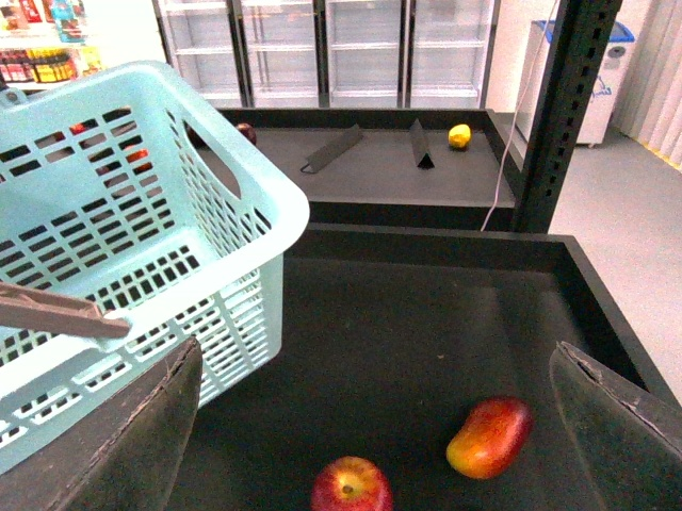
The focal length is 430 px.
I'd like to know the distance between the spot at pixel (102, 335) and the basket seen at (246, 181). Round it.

14 centimeters

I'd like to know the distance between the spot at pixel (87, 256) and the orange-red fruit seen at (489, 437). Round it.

47 centimeters

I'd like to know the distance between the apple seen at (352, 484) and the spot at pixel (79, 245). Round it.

37 centimeters

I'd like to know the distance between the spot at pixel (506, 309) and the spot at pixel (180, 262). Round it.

52 centimeters

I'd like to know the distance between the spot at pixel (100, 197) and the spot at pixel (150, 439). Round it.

41 centimeters

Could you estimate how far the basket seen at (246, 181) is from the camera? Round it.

30 centimeters

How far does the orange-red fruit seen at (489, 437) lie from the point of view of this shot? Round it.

45 centimeters

